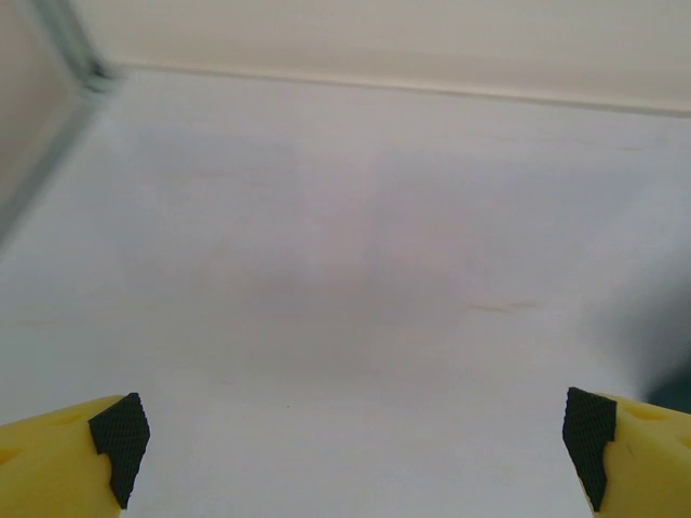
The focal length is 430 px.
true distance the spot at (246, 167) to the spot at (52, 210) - 7.4 in.
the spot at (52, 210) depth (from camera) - 15.8 in.
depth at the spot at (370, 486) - 10.9 in.
